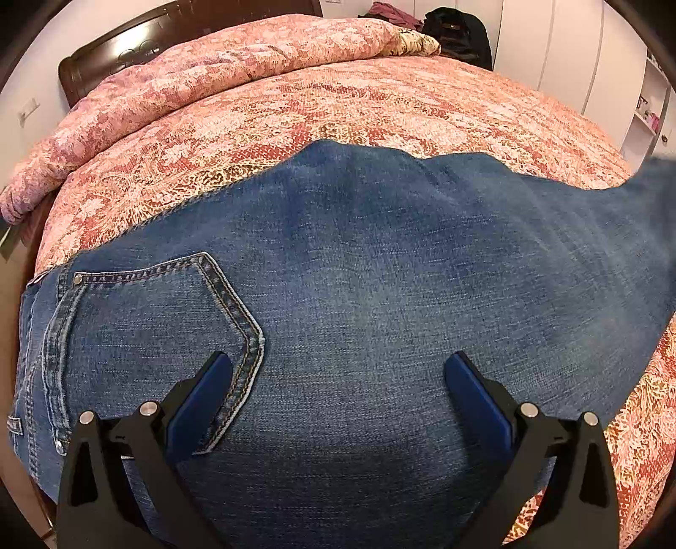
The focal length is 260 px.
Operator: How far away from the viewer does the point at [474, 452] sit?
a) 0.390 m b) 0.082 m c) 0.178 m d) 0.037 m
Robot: b
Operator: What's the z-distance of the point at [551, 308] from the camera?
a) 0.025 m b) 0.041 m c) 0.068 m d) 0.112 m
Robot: d
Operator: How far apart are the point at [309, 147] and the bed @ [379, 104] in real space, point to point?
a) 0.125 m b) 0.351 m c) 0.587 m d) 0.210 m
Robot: d
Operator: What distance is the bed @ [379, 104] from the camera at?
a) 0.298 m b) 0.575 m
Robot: a
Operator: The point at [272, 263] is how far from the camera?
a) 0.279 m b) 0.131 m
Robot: b
